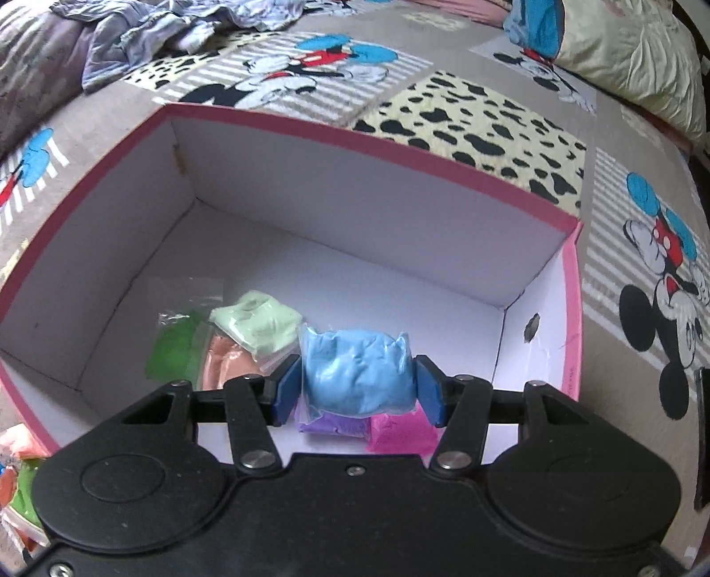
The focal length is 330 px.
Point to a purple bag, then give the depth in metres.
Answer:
[333, 425], 0.171 metres

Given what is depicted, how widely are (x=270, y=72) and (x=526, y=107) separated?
386 millimetres

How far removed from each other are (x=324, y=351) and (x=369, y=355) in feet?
0.059

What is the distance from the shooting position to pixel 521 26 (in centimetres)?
57.4

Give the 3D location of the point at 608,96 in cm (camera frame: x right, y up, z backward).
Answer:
(63.9, 48.3, -54.5)

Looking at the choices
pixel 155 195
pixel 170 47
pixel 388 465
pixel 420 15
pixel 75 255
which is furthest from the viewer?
pixel 420 15

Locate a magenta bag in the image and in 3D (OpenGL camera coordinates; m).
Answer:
(400, 433), at (0.024, -0.082, -0.170)

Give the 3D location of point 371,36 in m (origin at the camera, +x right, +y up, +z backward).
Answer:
(0.028, 0.477, -0.497)

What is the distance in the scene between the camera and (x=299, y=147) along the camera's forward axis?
0.580 feet

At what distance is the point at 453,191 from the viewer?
0.536 ft

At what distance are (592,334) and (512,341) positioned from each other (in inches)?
3.98

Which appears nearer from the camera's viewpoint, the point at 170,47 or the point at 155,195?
the point at 155,195

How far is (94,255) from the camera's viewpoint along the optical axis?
0.564 ft

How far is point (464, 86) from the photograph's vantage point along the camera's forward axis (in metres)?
0.409

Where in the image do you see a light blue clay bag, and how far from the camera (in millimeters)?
(357,371), 122 millimeters

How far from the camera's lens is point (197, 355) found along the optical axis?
18.1 centimetres

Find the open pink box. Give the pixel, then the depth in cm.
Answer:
(573,311), 12.2 cm

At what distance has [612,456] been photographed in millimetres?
47

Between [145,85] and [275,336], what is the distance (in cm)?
52.0

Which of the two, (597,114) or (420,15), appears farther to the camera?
(420,15)

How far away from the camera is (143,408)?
0.212ft
